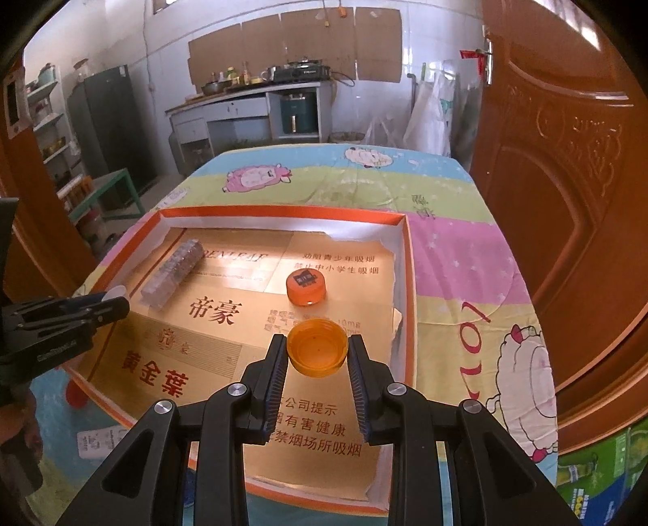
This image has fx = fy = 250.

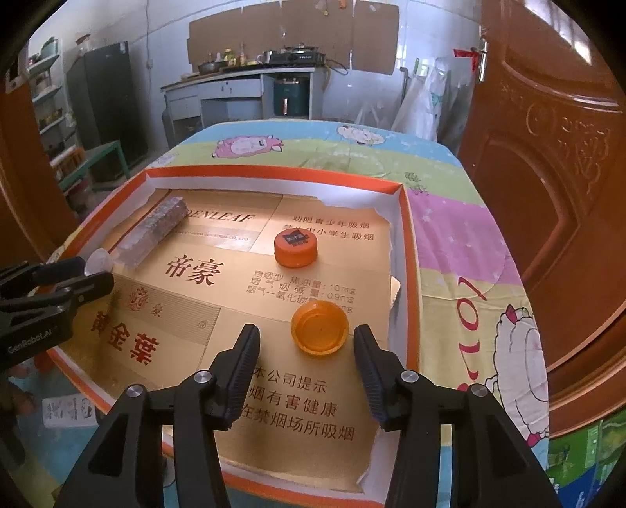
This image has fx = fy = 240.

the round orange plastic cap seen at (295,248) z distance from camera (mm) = 156
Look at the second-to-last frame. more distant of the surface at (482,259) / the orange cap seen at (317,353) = surface at (482,259)
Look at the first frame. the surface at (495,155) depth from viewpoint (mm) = 577
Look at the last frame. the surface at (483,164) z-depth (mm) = 573
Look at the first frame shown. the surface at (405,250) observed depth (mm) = 195
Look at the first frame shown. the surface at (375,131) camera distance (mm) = 1028
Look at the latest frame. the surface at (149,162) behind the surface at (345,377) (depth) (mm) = 1794
